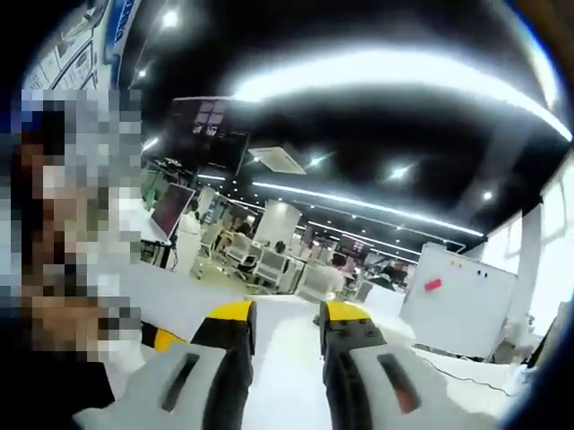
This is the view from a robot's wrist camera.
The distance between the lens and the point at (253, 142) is 11.6 feet.
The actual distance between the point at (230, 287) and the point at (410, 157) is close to 11.9 feet.
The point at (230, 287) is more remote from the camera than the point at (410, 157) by 2.2 feet.
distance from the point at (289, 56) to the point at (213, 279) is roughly 11.3 feet
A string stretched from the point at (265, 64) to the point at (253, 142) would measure 6.3 feet.
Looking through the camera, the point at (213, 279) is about 9.8 feet away.
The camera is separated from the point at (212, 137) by 2.4 feet.
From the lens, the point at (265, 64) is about 5.6 feet away.
